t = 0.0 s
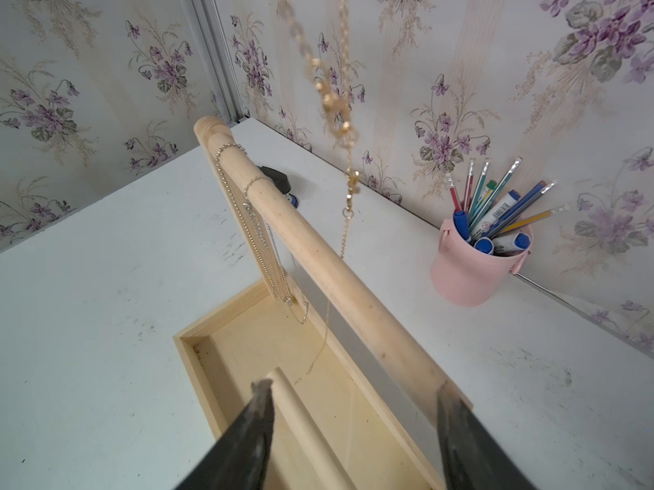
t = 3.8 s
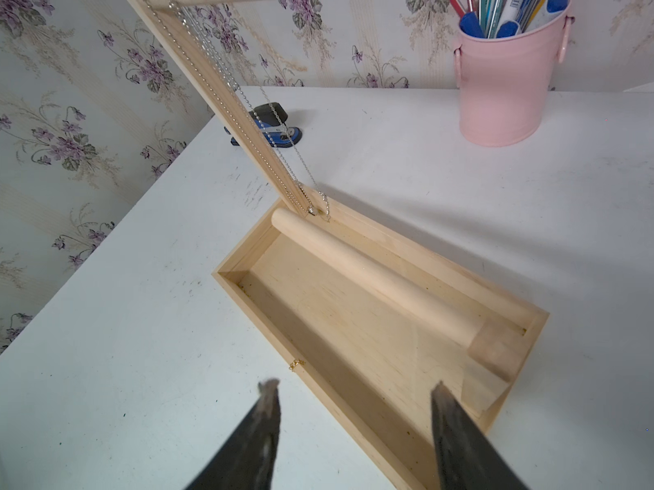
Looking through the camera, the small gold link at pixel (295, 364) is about 0.241 metres away.
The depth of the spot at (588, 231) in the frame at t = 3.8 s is 0.230 metres.
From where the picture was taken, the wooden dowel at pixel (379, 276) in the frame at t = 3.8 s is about 0.127 metres away.
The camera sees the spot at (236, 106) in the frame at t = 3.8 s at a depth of 0.256 metres.
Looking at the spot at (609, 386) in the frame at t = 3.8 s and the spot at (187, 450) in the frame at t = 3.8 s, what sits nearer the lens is the spot at (609, 386) in the frame at t = 3.8 s.
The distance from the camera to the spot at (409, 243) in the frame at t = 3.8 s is 0.255 metres.
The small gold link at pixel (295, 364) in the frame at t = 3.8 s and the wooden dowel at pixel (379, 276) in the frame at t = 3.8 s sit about 0.150 metres from each other.
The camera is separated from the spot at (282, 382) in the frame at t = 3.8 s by 0.278 metres.
